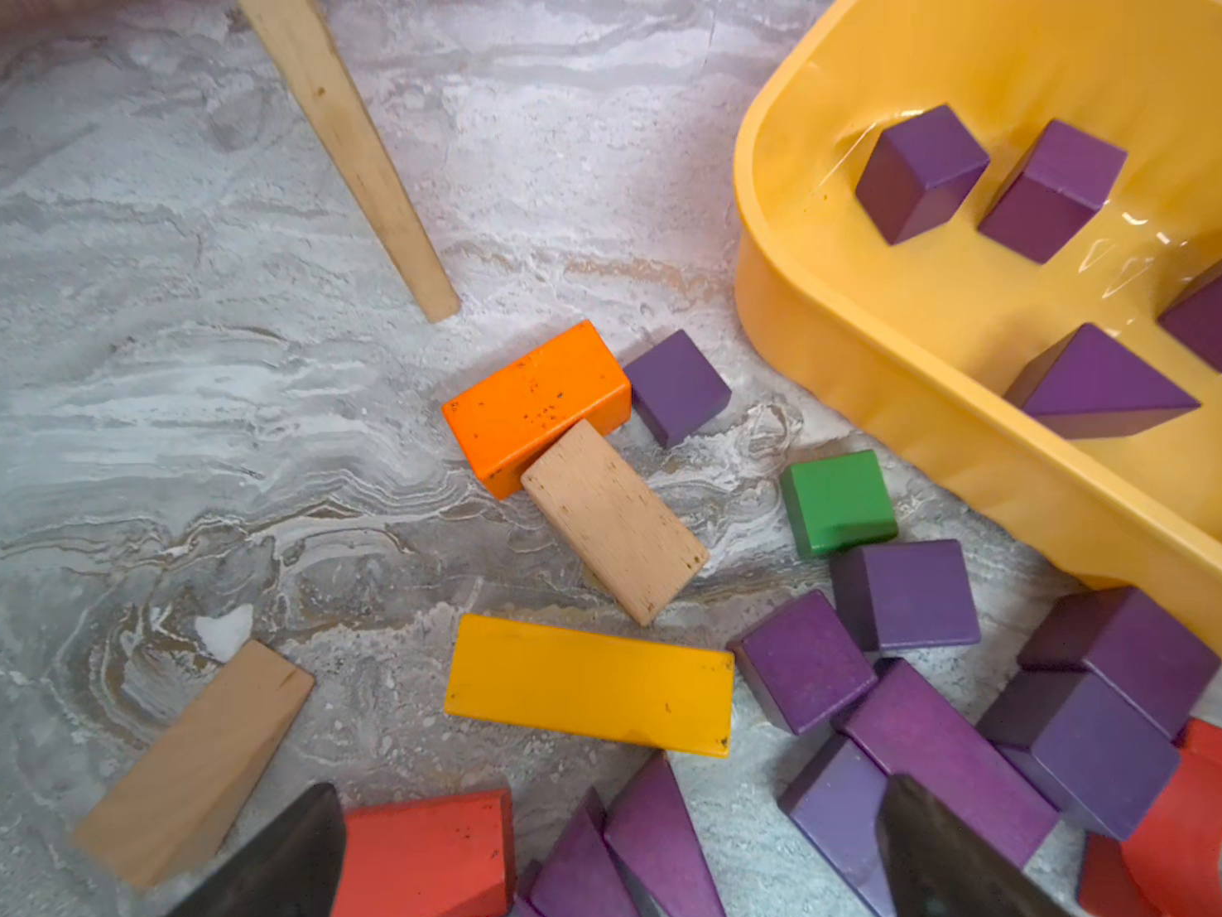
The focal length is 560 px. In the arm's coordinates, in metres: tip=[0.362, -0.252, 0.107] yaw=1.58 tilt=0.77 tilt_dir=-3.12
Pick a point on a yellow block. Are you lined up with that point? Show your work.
Yellow block: pixel (549, 678)
Going straight down, the gripper lands at: (616, 746)
Error right in the picture ≈ -0.021 m
Error up in the picture ≈ 0.019 m
Picture right, in the arm's axes = (cos(yaw), sin(yaw)) = (cos(1.58), sin(1.58)) = (-0.009, 1.000)
Picture up, in the arm's axes = (-sin(yaw), cos(yaw)) = (-1.000, -0.009)
Move = error right · picture right + error up · picture up = -0.021 · (-0.009, 1.000) + 0.019 · (-1.000, -0.009) = (-0.019, -0.021) m
Goal = tip + move = (0.362, -0.252) + (-0.019, -0.021) = (0.343, -0.273) m
Length of the move = √((-0.019)² + (-0.021)²) = 0.028 m
Lined up (within 0.02 m)? 0.028 ≥ 0.02, so no
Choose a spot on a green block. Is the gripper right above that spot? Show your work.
Green block: pixel (836, 494)
Going straight down, the gripper lands at: (616, 746)
Error right in the picture ≈ 0.076 m
Error up in the picture ≈ 0.074 m
Picture right, in the arm's axes = (cos(yaw), sin(yaw)) = (cos(1.58), sin(1.58)) = (-0.009, 1.000)
Picture up, in the arm's axes = (-sin(yaw), cos(yaw)) = (-1.000, -0.009)
Move = error right · picture right + error up · picture up = 0.076 · (-0.009, 1.000) + 0.074 · (-1.000, -0.009) = (-0.075, 0.075) m
Goal = tip + move = (0.362, -0.252) + (-0.075, 0.075) = (0.287, -0.177) m
Length of the move = √((-0.075)² + 0.075²) = 0.106 m
Lined up (within 0.02 m)? 0.106 ≥ 0.02, so no
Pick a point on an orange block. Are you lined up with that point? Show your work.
Orange block: pixel (516, 412)
Going straight down, the gripper lands at: (616, 746)
Error right in the picture ≈ -0.032 m
Error up in the picture ≈ 0.098 m
Picture right, in the arm's axes = (cos(yaw), sin(yaw)) = (cos(1.58), sin(1.58)) = (-0.009, 1.000)
Picture up, in the arm's axes = (-sin(yaw), cos(yaw)) = (-1.000, -0.009)
Move = error right · picture right + error up · picture up = -0.032 · (-0.009, 1.000) + 0.098 · (-1.000, -0.009) = (-0.098, -0.033) m
Goal = tip + move = (0.362, -0.252) + (-0.098, -0.033) = (0.264, -0.285) m
Length of the move = √((-0.098)² + (-0.033)²) = 0.103 m
Lined up (within 0.02 m)? 0.103 ≥ 0.02, so no
